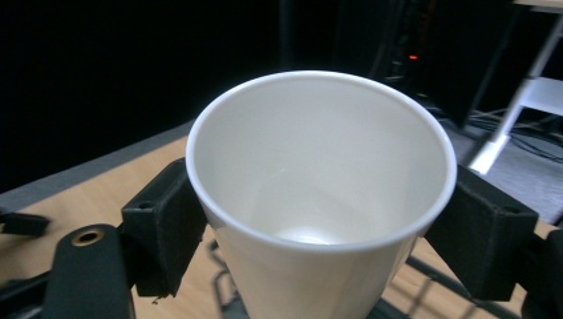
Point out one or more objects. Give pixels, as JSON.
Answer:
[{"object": "white cup", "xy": [319, 193]}]

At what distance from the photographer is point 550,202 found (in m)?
1.192

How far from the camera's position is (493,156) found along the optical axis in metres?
1.421

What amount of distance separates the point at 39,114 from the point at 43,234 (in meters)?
0.622

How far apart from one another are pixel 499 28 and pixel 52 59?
164.9cm

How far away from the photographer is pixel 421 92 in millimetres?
1920

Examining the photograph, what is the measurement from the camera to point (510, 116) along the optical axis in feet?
4.649

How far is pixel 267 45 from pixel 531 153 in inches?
56.62

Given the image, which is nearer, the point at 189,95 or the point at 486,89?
the point at 189,95

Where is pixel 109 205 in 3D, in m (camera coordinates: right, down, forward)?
(-0.228, 0.061, 0.381)

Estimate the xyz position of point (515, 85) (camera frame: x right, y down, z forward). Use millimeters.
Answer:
(1317, -412, 1606)

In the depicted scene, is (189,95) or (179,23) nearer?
(179,23)

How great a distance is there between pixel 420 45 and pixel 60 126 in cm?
187.0

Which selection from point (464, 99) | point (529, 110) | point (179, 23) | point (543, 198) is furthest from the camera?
point (529, 110)

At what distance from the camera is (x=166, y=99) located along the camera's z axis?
3.305 feet

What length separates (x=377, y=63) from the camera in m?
1.424

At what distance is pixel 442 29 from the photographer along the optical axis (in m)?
1.668

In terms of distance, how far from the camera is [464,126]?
4.892 feet
